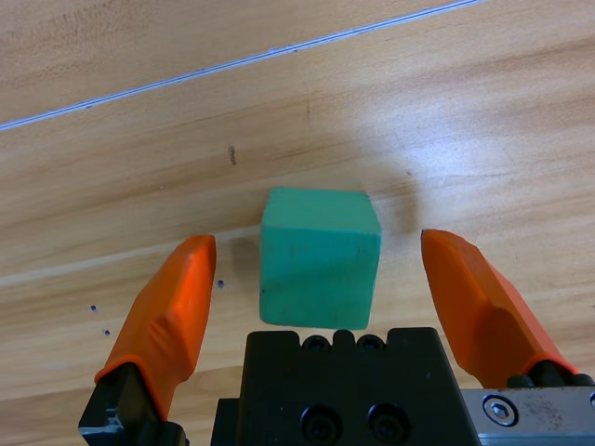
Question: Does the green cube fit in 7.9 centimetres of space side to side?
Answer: yes

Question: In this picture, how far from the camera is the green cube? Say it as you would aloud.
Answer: twelve centimetres

